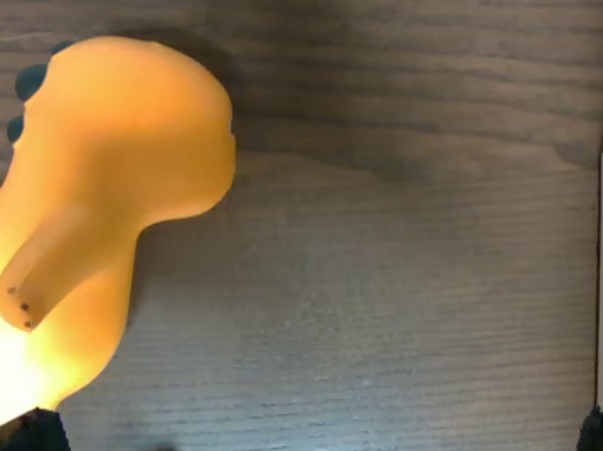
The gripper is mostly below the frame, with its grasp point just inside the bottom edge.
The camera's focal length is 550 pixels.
1. Estimate the left/right move needed to align the gripper with the orange toy at [0, 340].
A: left 9.0 centimetres
B: right 9.0 centimetres
A
2. Quick check: fingertips to the orange toy at [0, 340], along the approach axis, how far?
A: 3.0 centimetres
B: 5.7 centimetres
C: 1.6 centimetres
B
